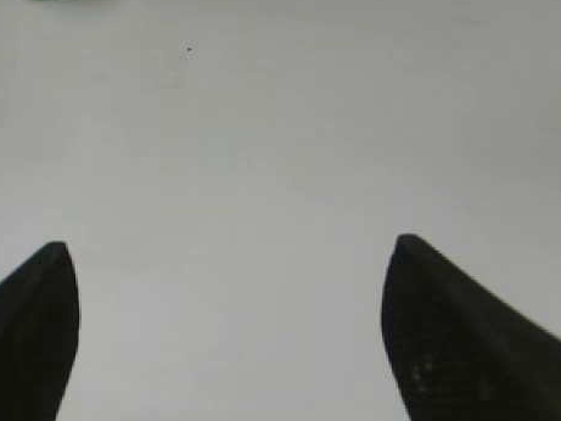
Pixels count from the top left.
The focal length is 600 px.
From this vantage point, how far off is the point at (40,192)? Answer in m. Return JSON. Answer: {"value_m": 0.38}
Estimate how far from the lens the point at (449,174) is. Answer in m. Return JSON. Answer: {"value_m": 0.40}
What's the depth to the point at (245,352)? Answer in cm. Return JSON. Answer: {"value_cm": 33}
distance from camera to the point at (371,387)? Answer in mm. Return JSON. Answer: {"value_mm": 327}
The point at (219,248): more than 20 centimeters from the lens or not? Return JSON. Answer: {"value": true}
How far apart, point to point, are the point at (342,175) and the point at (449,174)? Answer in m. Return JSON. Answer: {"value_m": 0.07}
